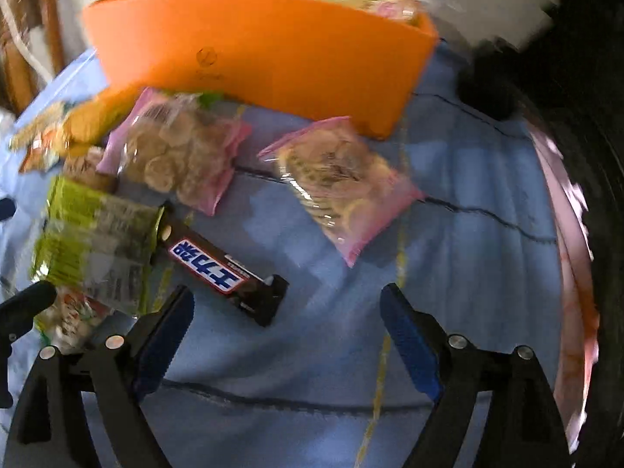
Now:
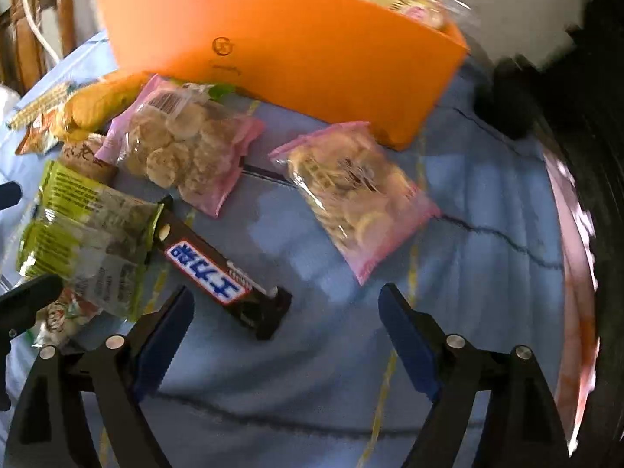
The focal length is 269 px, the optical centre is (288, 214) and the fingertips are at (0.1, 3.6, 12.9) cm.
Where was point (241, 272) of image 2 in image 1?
[238, 264]
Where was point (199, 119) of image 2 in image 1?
[191, 126]
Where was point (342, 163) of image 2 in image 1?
[326, 156]
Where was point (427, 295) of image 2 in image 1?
[416, 275]
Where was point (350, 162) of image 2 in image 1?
[333, 155]
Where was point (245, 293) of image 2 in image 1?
[244, 282]
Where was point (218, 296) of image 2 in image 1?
[219, 286]
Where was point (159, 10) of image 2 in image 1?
[143, 27]
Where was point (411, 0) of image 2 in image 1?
out of view
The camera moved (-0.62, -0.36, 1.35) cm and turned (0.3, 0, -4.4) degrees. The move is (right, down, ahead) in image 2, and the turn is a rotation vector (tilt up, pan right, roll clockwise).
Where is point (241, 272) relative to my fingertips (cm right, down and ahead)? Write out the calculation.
Same point in image 1: (238, 264)
Lens distortion: small
Corrected for the turn = (238, 264) rotated by (-0.3, 0, 4.4) degrees = (234, 261)
Parallax in y = 261 − 272 = -11 px
Pixels from centre = 261 − 214 = 47 px
Depth = (focal length × move down − pixels from centre × move ahead) ÷ parallax = (269 × (-0.36) − 47 × 1.35) ÷ (-11) = (-96.84 − 63.45) ÷ (-11) = -160.29 ÷ (-11) = 14.6 cm
Right of the camera = (x − centre x) × depth ÷ focal length = (241 − 288) × 14.6 ÷ 269 = -2.6 cm
Down from the camera = (y − centre y) × depth ÷ focal length = (272 − 214) × 14.6 ÷ 269 = 3.1 cm
From the fingertips = (right, down, depth) − fingertips = (-2.6, 3.1, 14.6) − (0.1, 3.6, 12.9) = (-2.7, -0.5, 1.7) cm
Would closing now pinch that exact spot? no
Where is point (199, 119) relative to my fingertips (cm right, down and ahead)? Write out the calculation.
Same point in image 1: (191, 126)
Lens distortion: small
Corrected for the turn = (191, 126) rotated by (-0.3, 0, 4.4) degrees = (198, 120)
Parallax in x = 198 − 199 = -1 px, too small to triangulate
Estimated depth ≈ 16.8 cm
Right of the camera ≈ -6.0 cm
Down from the camera ≈ -6.5 cm
From the fingertips = (right, down, depth) − fingertips = (-6.0, -6.5, 16.8) − (0.1, 3.6, 12.9) = (-6.1, -10.1, 3.9) cm
Would closing now pinch that exact spot? no
